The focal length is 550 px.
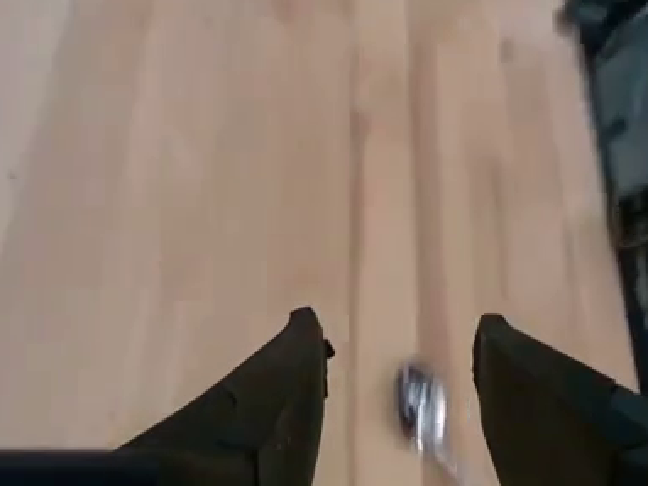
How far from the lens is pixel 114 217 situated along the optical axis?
0.302 meters

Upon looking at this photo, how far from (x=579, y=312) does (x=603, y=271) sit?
47 mm

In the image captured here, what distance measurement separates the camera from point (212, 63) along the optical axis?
356mm

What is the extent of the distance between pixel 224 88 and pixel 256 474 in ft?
1.056

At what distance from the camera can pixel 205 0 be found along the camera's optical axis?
371 mm

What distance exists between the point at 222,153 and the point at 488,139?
0.687 ft

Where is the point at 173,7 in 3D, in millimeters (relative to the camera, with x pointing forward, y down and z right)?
(360, -152, -97)

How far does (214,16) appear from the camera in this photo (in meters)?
0.369

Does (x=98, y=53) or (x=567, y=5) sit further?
(x=567, y=5)

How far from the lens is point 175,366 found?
0.287m

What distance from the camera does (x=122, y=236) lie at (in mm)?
300

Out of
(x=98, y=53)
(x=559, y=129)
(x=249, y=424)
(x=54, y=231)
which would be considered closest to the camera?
(x=249, y=424)

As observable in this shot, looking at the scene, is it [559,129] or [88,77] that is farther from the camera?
[559,129]

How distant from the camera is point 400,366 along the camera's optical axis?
1.087ft

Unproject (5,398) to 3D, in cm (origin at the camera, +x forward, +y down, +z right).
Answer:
(25.7, 7.2, -14.6)

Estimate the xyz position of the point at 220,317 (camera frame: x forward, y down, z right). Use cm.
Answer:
(30.4, 4.1, -5.6)

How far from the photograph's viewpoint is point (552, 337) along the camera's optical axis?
0.380 meters

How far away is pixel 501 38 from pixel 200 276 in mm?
338

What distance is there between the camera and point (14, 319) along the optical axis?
269 millimetres

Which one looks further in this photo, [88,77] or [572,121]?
[572,121]

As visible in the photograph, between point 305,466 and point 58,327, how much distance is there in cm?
22.3

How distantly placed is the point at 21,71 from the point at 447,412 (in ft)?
1.034

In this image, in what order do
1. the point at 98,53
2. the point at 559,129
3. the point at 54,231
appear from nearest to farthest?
the point at 54,231 < the point at 98,53 < the point at 559,129
